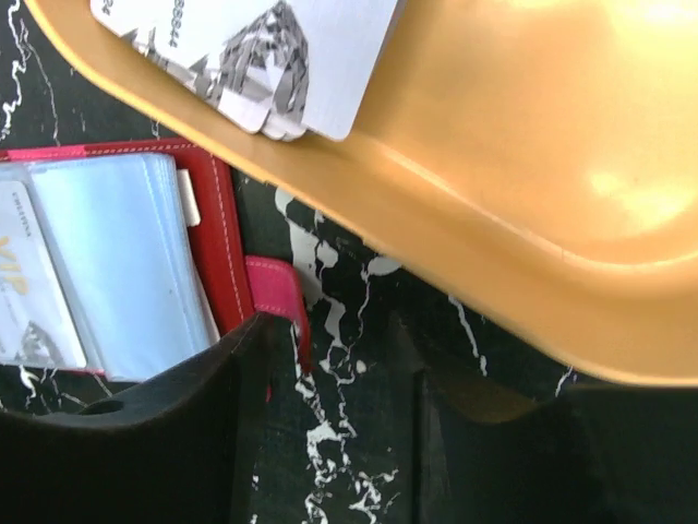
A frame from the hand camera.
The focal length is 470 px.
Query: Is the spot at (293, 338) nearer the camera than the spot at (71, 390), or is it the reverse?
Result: spot at (293, 338)
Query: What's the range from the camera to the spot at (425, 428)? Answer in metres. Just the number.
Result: 0.063
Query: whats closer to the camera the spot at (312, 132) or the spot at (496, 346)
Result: spot at (312, 132)
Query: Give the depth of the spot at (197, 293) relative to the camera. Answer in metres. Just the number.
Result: 0.171
